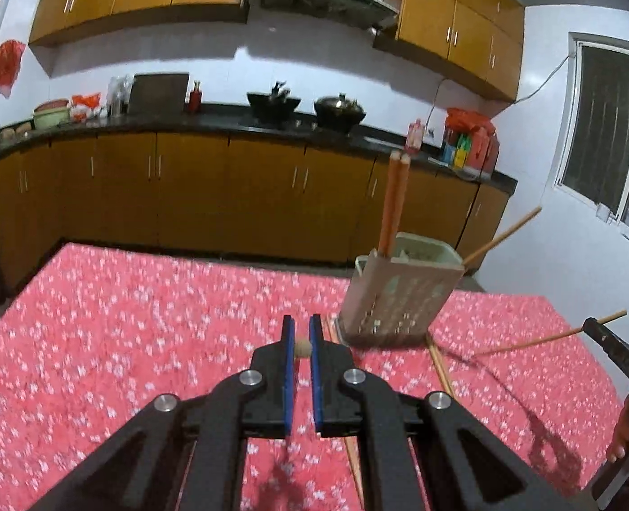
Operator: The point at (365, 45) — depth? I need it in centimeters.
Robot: The distance from the camera to the point at (365, 45) is 149.4 centimeters.
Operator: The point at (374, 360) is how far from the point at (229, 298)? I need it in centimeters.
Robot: The estimated distance from the point at (374, 360) to the point at (229, 298) is 21.9 centimeters.
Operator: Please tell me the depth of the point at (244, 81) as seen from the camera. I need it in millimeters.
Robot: From the viewpoint of this photo, the point at (244, 81) is 1510 millimeters away.
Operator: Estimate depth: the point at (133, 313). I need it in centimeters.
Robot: The z-distance from the camera to the point at (133, 313) is 30.4 centimeters.
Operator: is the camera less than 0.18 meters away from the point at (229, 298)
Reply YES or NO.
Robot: NO.
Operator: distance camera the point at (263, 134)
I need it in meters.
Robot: From where the picture was taken, the point at (263, 134) is about 1.218 meters away.
